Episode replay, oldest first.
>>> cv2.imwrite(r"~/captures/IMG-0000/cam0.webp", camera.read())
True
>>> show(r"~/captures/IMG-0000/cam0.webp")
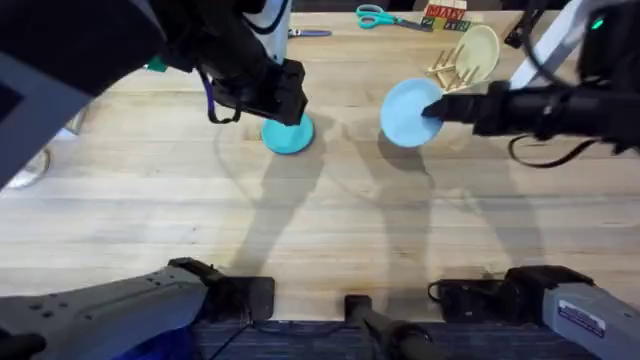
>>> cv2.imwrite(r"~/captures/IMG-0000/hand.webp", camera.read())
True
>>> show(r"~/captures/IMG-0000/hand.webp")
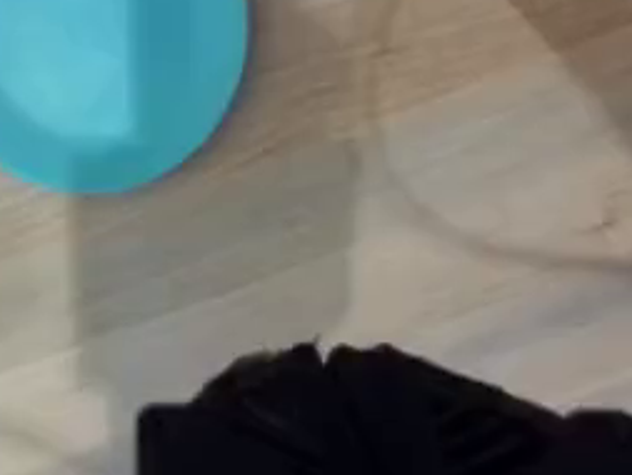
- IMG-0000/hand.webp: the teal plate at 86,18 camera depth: 321 mm
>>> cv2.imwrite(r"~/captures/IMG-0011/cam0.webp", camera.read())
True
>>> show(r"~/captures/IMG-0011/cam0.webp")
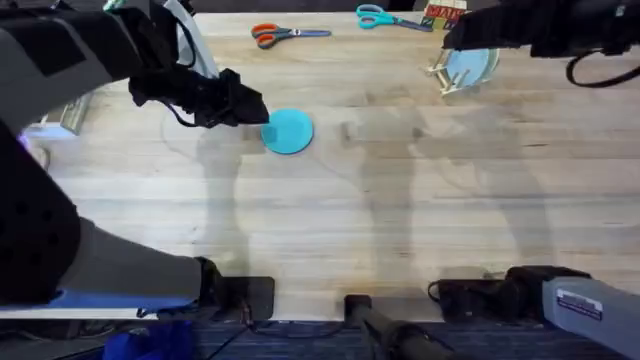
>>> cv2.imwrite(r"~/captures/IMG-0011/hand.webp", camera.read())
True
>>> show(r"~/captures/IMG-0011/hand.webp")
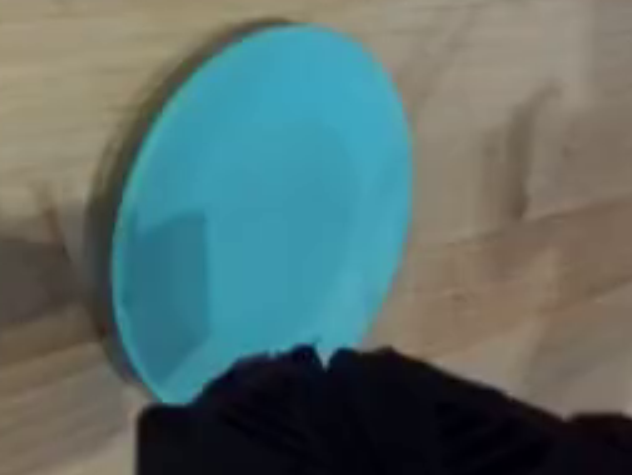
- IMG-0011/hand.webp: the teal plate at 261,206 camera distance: 262 mm
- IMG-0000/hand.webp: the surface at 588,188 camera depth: 396 mm
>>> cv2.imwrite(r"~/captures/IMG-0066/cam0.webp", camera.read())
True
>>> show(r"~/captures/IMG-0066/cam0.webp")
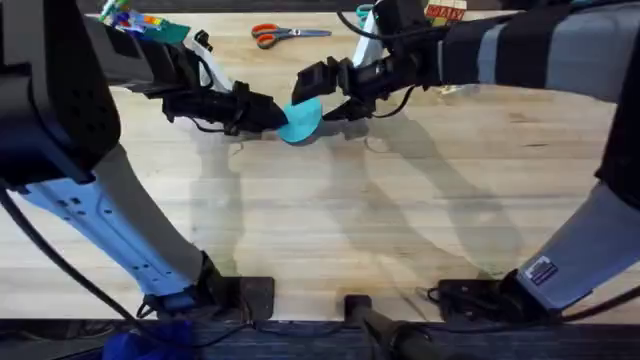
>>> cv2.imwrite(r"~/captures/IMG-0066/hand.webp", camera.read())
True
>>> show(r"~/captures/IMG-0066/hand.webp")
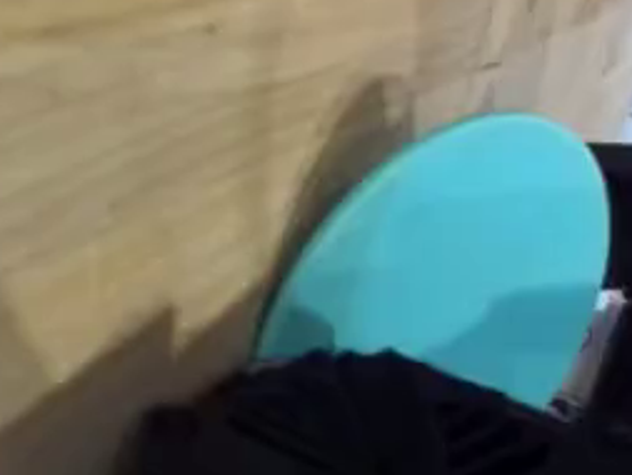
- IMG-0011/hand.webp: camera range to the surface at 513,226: 371 mm
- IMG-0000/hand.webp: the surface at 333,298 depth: 378 mm
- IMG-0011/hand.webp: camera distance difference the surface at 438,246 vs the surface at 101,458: 92 mm
